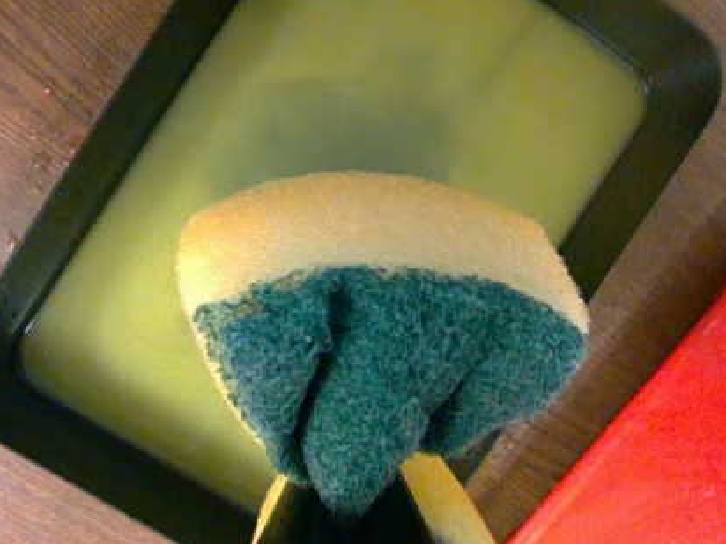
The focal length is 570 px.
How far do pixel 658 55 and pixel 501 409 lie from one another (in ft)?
0.719

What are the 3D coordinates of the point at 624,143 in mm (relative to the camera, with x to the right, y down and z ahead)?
(117, -57, 257)

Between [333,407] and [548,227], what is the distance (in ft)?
0.688

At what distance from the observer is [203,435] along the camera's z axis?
24.7 cm

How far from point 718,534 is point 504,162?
0.209 meters

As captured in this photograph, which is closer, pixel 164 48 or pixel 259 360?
pixel 259 360

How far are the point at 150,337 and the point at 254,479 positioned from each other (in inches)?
3.05

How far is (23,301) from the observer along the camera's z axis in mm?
220

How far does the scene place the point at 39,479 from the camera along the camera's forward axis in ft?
0.804

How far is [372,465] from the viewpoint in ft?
0.228

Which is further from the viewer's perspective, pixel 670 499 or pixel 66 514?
pixel 670 499

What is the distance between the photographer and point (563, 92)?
0.252 meters

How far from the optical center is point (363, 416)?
0.068 m

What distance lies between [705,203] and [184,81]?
0.240m

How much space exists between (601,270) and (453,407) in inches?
6.82

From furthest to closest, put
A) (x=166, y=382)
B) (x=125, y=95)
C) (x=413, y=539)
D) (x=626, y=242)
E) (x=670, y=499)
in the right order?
(x=670, y=499), (x=166, y=382), (x=626, y=242), (x=125, y=95), (x=413, y=539)

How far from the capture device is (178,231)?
23.9cm

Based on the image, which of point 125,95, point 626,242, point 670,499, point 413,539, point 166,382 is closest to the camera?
point 413,539

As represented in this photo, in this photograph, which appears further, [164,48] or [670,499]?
[670,499]

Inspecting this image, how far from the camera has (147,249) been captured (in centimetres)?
23.8

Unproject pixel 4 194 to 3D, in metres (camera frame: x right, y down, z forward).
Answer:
(-0.149, -0.032, 0.234)

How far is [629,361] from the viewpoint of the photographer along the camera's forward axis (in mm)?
269

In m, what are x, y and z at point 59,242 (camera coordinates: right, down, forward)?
(-0.117, -0.011, 0.216)
